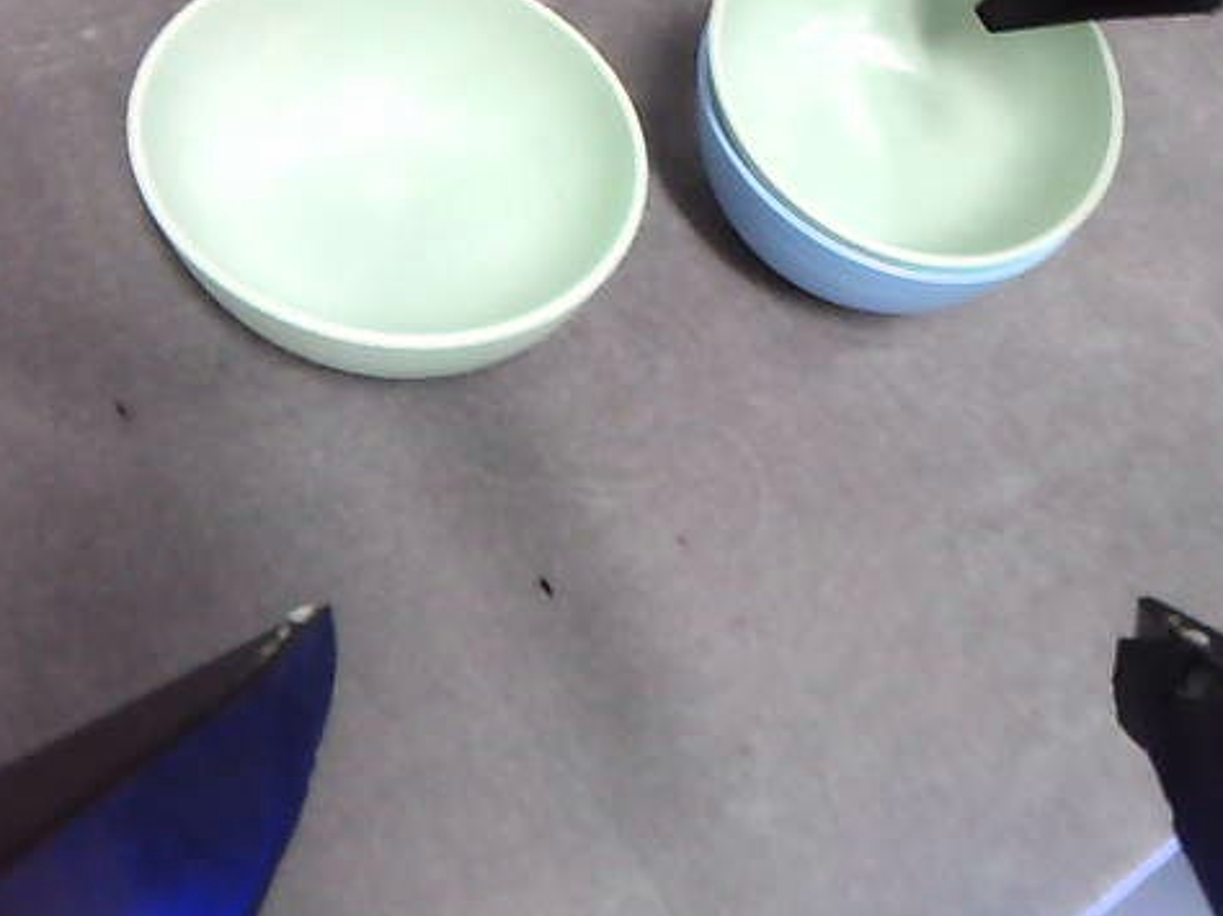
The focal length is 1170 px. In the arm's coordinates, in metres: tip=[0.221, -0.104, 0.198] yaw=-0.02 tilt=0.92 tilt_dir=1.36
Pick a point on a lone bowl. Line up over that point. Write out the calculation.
Lone bowl: at (385, 153)
Spot straight below the gripper: (546, 901)
Gap right in the image ≈ -0.071 m
Gap up in the image ≈ 0.218 m
Image right, in the arm's axes = (cos(yaw), sin(yaw)) = (cos(-0.02), sin(-0.02)) = (1.000, -0.020)
Image up, in the arm's axes = (-sin(yaw), cos(yaw)) = (0.020, 1.000)
Move = gap right × image right + gap up × image up = -0.071 × (1.000, -0.020) + 0.218 × (0.020, 1.000) = (-0.067, 0.219) m
New position = tip + move = (0.221, -0.104) + (-0.067, 0.219) = (0.154, 0.115) m
Distance to move = √((-0.067)² + 0.219²) = 0.229 m
Lined up before moving (within 0.02 m)? 0.229 ≥ 0.02, so no
